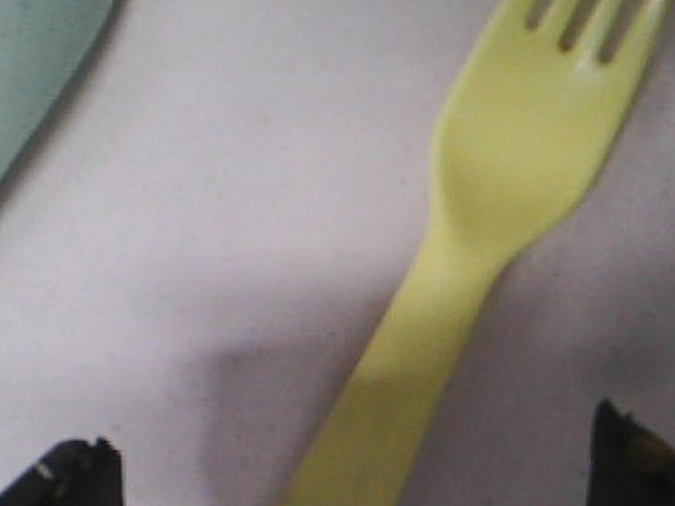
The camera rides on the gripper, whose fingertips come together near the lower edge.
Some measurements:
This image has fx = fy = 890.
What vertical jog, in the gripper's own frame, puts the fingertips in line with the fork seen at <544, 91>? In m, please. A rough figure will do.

0.05 m up

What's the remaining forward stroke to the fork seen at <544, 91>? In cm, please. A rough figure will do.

4 cm

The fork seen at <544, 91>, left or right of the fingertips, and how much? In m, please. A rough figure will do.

0.03 m right

